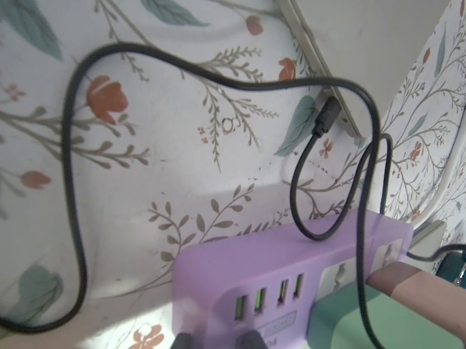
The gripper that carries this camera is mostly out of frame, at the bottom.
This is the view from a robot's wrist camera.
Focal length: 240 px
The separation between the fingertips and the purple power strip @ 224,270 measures 1.2 inches.
